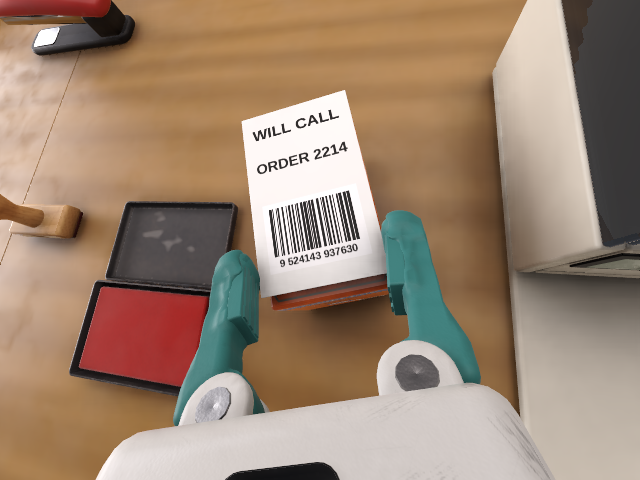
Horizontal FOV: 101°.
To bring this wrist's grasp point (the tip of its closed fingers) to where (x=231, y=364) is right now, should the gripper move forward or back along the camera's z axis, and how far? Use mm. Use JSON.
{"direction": "back", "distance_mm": 41}

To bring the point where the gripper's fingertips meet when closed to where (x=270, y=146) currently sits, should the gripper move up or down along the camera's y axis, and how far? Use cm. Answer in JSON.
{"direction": "up", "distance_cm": 5.5}

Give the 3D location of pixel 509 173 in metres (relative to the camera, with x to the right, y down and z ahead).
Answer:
(0.124, -0.044, 0.174)

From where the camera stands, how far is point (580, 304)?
0.506 feet

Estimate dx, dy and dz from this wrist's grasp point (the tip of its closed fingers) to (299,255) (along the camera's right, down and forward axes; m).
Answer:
(-0.008, 0.002, 0.001)

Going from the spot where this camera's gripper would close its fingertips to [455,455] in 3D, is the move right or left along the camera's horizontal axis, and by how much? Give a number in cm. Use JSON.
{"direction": "right", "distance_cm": 1.9}

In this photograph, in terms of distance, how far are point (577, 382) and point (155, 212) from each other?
0.32m

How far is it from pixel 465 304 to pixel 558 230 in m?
0.07

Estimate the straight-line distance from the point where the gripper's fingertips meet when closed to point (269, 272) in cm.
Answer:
2.5

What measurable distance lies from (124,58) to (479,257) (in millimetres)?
419

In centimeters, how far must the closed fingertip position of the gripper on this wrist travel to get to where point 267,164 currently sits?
5.5

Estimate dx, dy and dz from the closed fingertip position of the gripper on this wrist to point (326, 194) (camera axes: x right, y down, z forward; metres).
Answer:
(0.004, -0.027, 0.006)

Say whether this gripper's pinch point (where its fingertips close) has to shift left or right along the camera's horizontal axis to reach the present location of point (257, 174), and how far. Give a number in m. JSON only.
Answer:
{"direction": "left", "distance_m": 0.032}

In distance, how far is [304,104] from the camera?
0.14 meters

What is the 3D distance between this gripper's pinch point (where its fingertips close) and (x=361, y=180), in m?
0.04

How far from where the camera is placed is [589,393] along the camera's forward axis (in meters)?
0.14

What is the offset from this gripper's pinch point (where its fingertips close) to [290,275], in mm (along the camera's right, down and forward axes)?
(-12, 11, 0)

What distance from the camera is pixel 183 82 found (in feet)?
0.91

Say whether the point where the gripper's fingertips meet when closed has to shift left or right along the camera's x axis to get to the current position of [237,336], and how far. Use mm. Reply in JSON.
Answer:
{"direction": "left", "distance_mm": 28}

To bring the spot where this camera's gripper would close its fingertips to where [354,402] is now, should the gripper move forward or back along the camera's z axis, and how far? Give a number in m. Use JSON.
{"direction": "back", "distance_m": 0.077}
